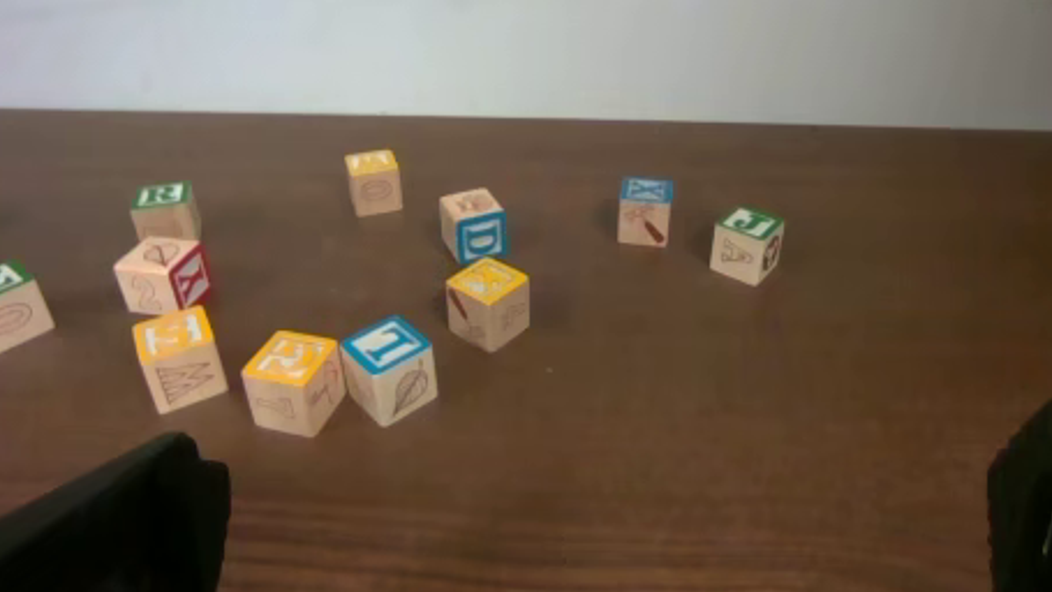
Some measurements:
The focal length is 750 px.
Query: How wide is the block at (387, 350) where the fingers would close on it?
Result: 0.042 m
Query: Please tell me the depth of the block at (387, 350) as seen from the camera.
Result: 0.331 m
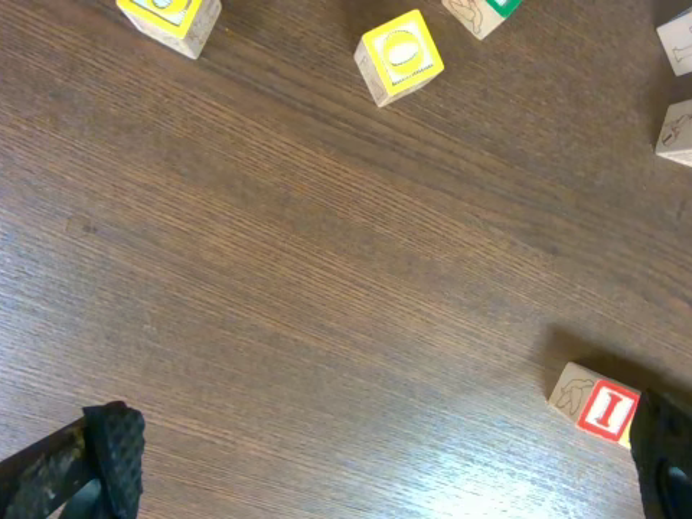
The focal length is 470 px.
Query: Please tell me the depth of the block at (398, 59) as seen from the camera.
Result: 0.218 m
